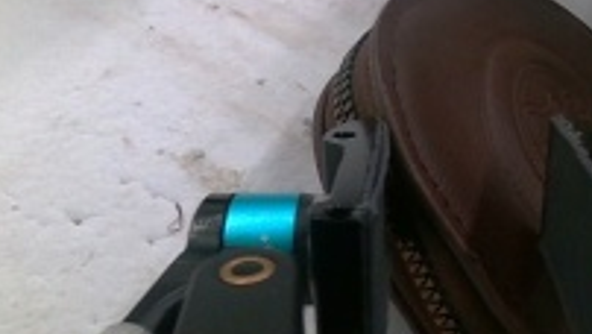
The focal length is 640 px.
Input: Compute the depth of point <528, 30> in camera coordinates. [cm] Number only.
Output: 14.9
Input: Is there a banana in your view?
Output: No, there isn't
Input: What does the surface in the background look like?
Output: White, rough and marked
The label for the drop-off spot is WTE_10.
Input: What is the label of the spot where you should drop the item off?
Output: WTE_10
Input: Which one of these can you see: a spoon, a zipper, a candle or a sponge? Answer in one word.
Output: Zipper
